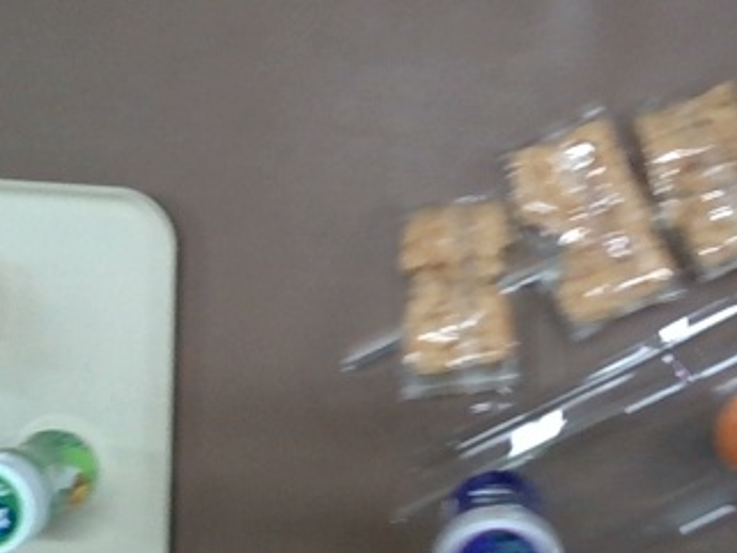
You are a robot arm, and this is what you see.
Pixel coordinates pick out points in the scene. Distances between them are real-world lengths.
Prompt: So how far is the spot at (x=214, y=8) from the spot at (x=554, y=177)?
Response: Approximately 0.224 m

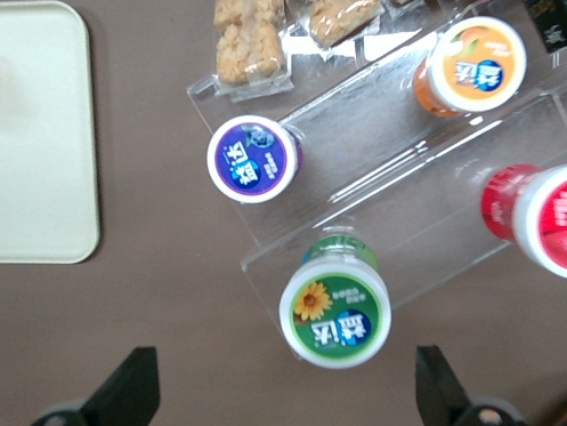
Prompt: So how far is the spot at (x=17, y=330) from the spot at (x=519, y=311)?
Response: Approximately 0.540 m

